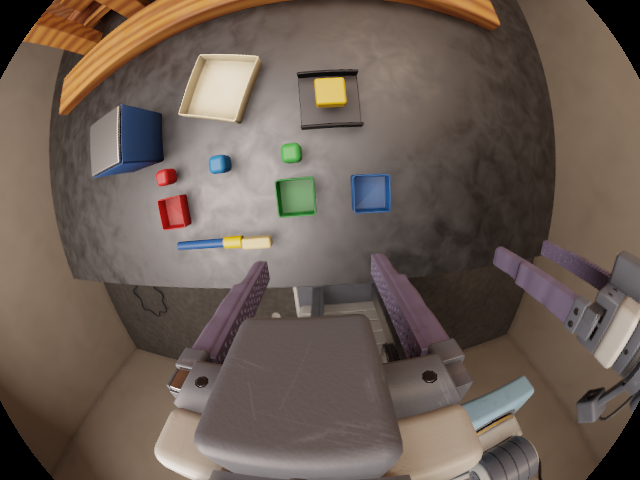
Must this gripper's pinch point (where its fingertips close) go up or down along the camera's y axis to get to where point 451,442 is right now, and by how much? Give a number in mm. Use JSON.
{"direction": "down", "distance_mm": 24}

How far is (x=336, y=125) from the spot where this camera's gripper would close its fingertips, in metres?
0.27

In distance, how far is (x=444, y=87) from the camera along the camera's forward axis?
32.3 centimetres

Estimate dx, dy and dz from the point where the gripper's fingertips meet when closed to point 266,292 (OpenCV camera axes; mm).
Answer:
(-347, 319, 1176)

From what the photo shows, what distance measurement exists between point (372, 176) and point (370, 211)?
0.07 m

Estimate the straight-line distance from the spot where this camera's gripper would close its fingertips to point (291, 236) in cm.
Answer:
27.3

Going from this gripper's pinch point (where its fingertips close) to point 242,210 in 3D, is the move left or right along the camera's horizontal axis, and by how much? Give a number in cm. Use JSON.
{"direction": "left", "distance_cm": 15.7}

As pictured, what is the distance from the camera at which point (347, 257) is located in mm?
446

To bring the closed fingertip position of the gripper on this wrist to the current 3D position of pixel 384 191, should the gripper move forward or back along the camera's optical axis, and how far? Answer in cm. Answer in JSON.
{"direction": "forward", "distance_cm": 23.1}

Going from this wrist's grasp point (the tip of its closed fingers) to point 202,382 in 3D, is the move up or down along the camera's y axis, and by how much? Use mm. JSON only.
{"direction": "down", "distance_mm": 22}

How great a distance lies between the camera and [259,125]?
1.186ft

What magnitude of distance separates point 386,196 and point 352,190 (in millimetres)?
70

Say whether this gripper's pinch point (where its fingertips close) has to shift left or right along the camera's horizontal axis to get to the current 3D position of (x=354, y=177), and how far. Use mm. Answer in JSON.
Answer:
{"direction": "right", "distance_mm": 65}

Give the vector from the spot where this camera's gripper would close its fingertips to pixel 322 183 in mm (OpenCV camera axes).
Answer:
(5, -128, 231)

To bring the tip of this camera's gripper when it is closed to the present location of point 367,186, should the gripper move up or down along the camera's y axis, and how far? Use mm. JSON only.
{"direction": "up", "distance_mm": 123}

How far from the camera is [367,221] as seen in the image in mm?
421

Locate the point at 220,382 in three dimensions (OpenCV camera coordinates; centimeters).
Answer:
(-1.8, 2.5, 3.0)

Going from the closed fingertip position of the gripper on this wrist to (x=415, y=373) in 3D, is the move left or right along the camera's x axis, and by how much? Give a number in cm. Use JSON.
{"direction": "right", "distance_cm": 2.8}

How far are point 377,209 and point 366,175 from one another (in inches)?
2.82

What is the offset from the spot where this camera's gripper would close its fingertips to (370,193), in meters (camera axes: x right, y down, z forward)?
(0.097, -0.111, 0.233)
